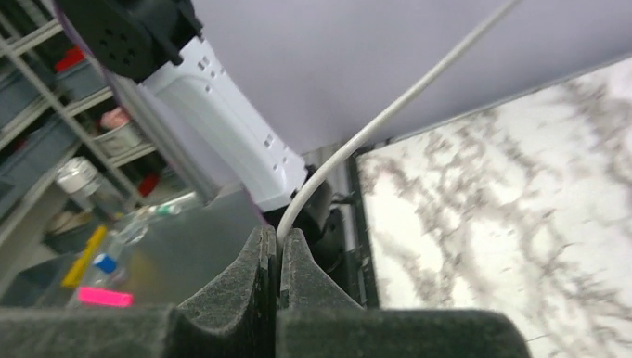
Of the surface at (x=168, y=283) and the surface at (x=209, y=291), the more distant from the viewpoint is the surface at (x=168, y=283).
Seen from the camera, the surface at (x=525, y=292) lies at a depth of 42.4 cm.
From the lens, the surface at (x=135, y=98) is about 69.2 cm away.
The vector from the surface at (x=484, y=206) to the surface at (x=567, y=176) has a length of 10.3 cm.
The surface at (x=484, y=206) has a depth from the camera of 53.0 cm.
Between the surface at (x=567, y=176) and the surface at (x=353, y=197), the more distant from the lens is the surface at (x=353, y=197).
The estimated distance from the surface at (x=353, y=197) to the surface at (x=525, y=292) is 29.2 cm.
